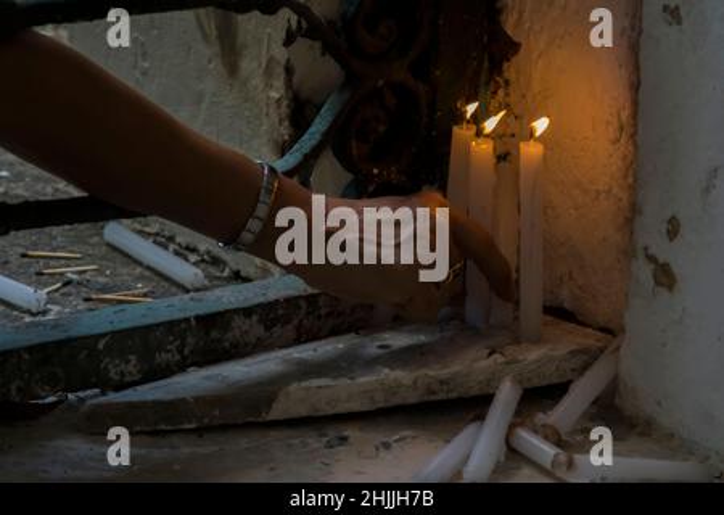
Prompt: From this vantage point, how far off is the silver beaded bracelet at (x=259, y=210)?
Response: ~116.9 cm

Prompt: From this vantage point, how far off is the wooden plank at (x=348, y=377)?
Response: ~127.0 cm

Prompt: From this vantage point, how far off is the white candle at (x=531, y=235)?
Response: ~130.1 cm

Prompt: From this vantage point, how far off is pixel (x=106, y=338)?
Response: ~125.3 cm

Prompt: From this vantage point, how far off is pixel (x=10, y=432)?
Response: ~123.6 cm

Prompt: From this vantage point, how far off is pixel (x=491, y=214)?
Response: ~132.7 cm

